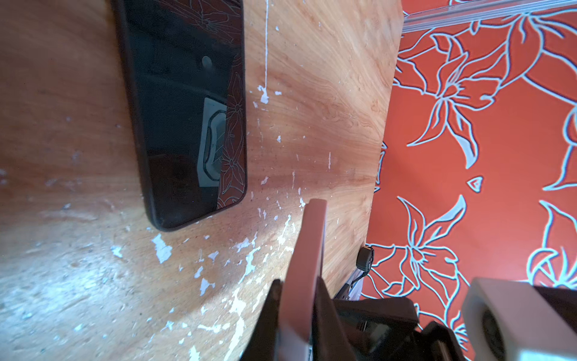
### how much further is point 416,199 than point 254,281 from the cam
Report lengths in m. No need to be exact.
0.43 m.

### Is point 133,44 farther from the camera than point 181,103, or is it the other way around?
Point 181,103.

### distance point 423,68 and point 254,281
Report lengths in m. No need to be exact.
0.75 m.

